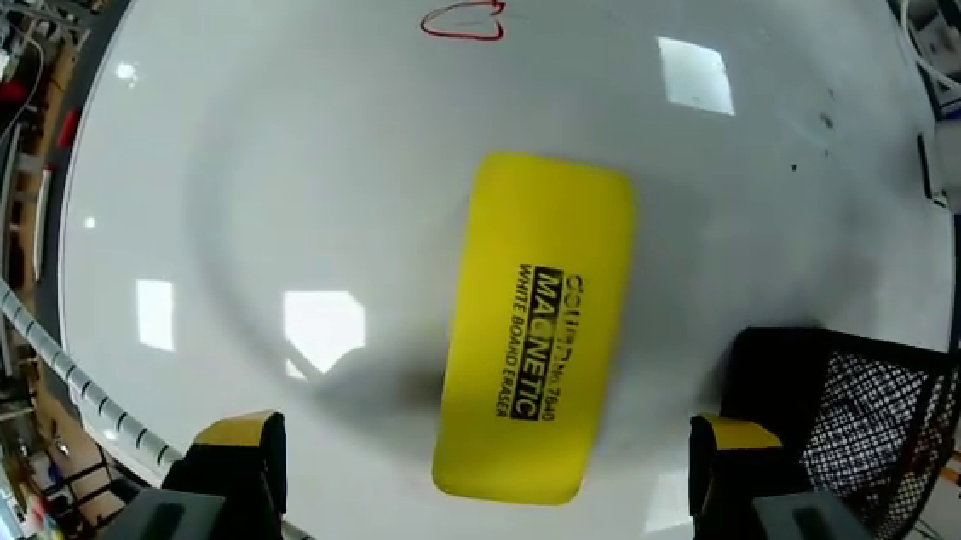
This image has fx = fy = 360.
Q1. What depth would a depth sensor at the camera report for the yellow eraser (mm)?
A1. 99 millimetres

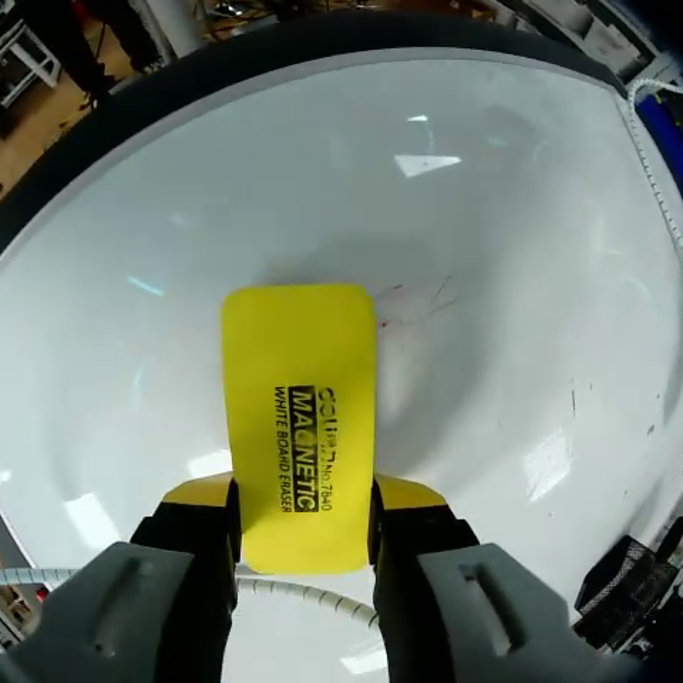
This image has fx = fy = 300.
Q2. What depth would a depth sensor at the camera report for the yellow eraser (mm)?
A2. 88 millimetres

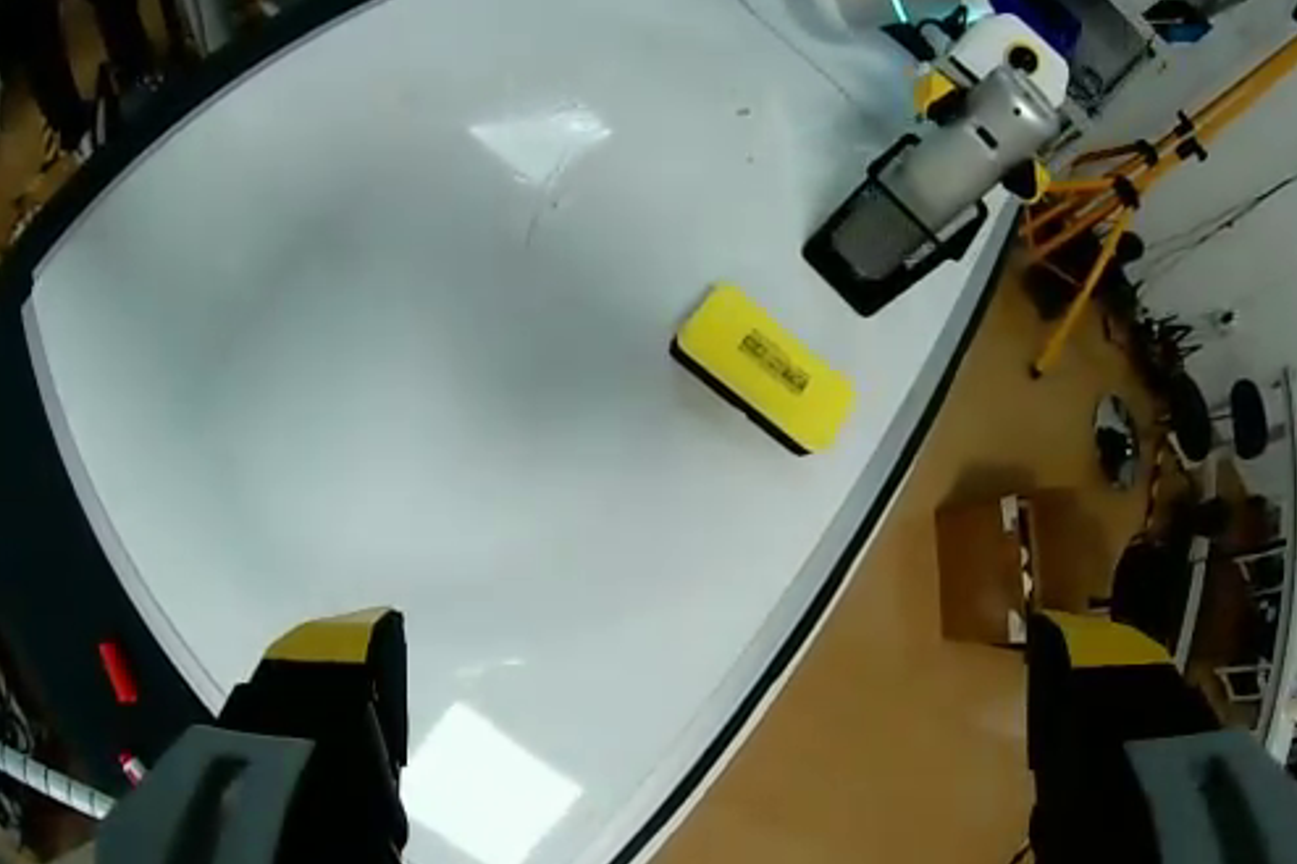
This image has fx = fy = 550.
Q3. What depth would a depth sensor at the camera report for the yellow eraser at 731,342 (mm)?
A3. 317 millimetres

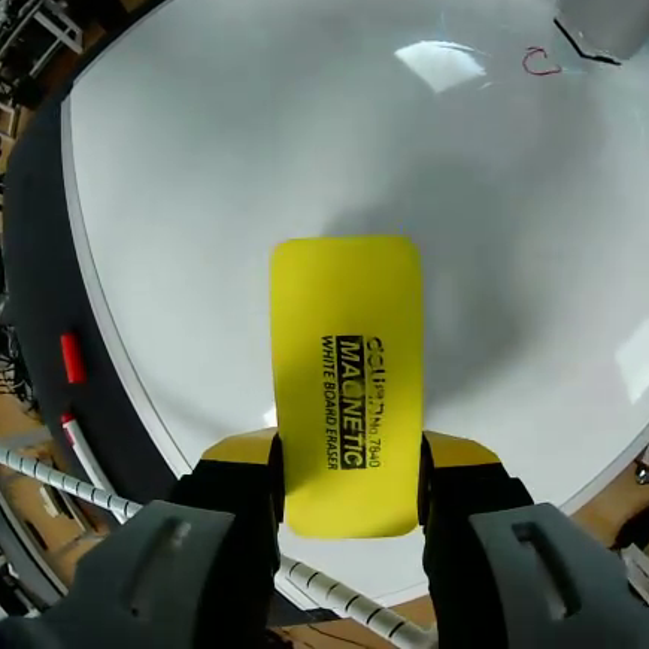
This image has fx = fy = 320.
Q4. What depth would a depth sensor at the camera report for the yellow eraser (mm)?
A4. 89 millimetres

